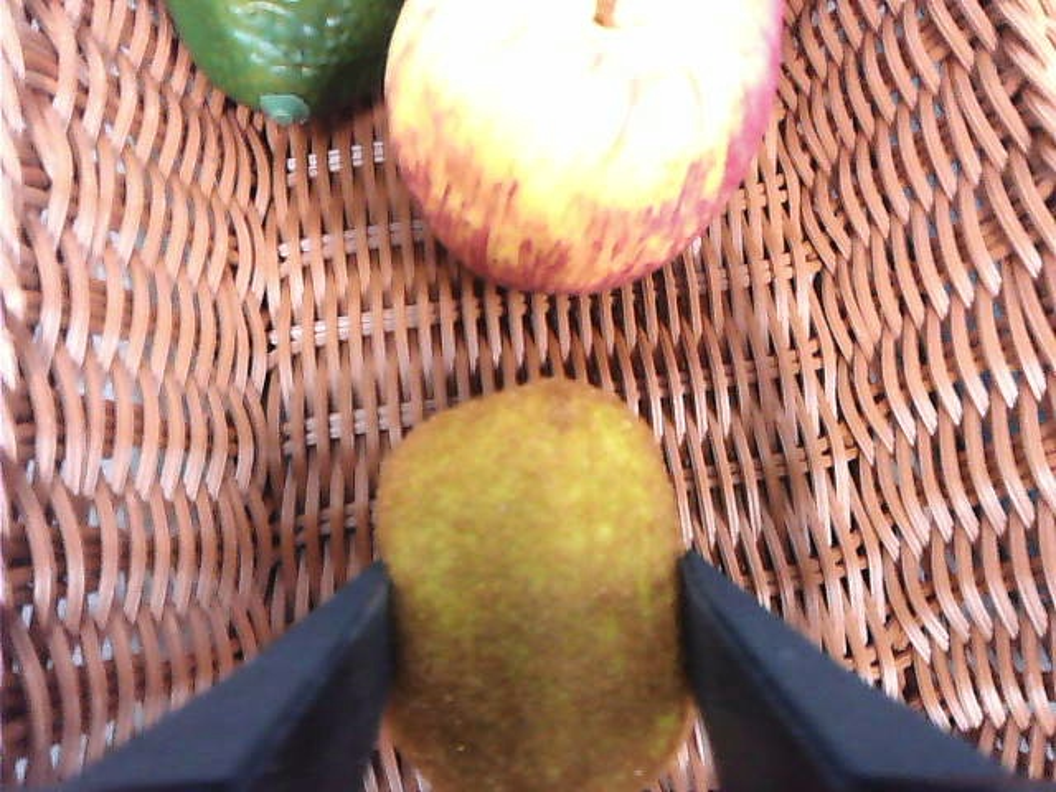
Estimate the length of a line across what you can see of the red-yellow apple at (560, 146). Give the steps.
Physical size ≈ 6.4 cm
Opposite edges: (391, 146), (756, 146)
Apparent size = 756 − 391 = 365 px
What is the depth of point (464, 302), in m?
0.174
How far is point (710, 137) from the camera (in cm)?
12.2
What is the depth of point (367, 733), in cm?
11.0
